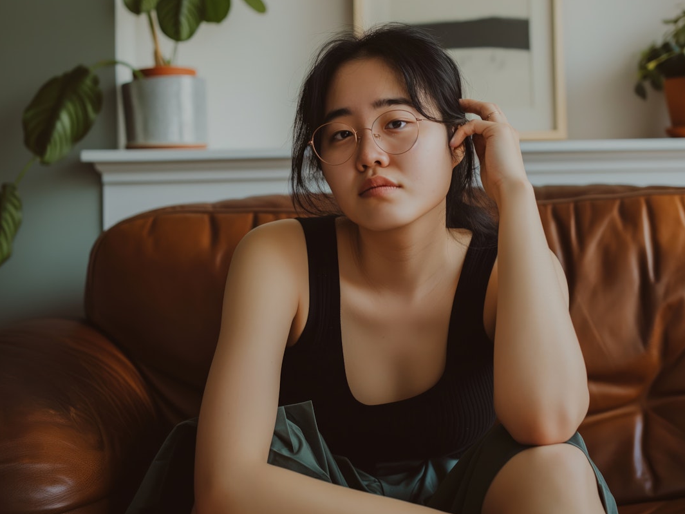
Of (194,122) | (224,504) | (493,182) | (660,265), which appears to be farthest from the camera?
(194,122)

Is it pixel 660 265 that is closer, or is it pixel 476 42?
pixel 660 265

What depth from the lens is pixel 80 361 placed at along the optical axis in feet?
4.61

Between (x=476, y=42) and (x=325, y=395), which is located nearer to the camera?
(x=325, y=395)

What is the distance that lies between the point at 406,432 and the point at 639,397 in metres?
0.56

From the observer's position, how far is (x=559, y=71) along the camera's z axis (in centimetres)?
203

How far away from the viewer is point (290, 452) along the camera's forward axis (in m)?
1.12

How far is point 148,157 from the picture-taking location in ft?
6.31

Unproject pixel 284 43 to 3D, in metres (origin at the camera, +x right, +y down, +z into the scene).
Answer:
(-0.18, -0.65, 2.17)

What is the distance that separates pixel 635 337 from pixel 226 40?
1.47 metres

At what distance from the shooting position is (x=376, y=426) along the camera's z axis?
4.02 feet

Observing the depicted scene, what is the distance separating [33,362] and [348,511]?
69cm

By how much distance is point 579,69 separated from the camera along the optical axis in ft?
6.93

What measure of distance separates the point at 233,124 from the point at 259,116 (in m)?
0.08

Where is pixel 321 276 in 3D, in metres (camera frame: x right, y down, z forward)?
(-0.04, 0.03, 1.25)

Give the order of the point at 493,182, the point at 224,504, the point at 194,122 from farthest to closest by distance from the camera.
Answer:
the point at 194,122
the point at 493,182
the point at 224,504

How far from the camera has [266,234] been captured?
124 centimetres

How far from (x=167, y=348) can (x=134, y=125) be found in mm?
701

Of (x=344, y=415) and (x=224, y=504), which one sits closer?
(x=224, y=504)

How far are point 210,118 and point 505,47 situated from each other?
915 millimetres

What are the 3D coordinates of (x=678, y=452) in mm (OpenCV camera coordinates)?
(682, 397, 1402)

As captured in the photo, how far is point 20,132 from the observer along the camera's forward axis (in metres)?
2.04

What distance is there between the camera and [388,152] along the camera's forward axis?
1.09m
